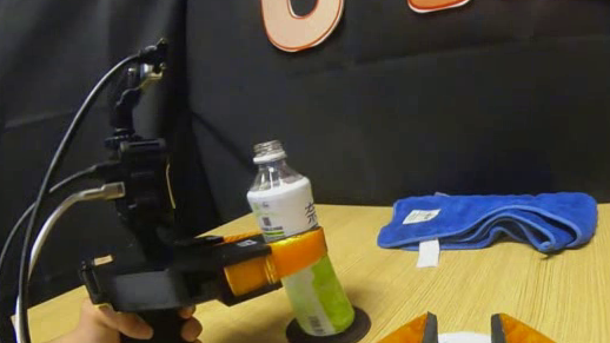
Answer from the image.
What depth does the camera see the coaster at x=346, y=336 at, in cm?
32.9 centimeters
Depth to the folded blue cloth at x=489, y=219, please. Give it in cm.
42.4 centimeters
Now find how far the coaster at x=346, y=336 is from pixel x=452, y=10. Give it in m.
0.499 meters
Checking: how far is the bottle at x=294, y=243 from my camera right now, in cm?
29.2 centimeters
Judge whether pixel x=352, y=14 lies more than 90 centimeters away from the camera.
no
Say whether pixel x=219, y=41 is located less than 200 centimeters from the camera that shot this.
yes
